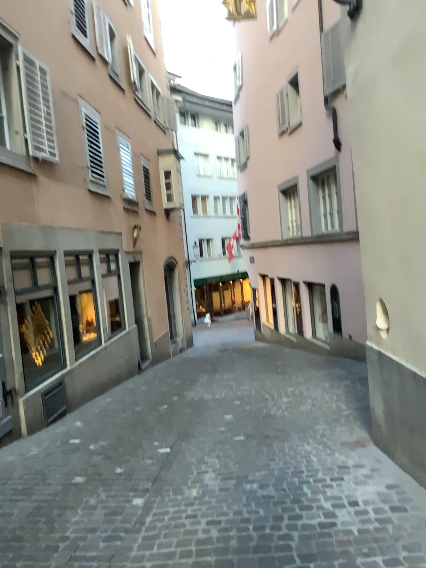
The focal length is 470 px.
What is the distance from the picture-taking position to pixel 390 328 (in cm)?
358

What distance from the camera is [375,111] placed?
3236 millimetres

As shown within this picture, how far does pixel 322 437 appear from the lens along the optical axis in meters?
4.49

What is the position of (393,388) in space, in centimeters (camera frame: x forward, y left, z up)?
(348, -134, -82)

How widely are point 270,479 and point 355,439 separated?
117cm

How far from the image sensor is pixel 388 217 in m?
3.28

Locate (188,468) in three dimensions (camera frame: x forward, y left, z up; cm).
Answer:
(404, 20, -164)

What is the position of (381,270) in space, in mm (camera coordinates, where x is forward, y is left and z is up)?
(3527, -1277, 53)

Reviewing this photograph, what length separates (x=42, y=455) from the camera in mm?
4688

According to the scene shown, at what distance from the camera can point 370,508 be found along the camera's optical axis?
9.56ft

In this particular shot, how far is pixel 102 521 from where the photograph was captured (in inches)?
123

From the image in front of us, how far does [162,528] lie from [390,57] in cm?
329

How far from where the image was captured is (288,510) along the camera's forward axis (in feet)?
9.88

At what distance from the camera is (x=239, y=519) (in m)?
2.96

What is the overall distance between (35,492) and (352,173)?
3.64 metres
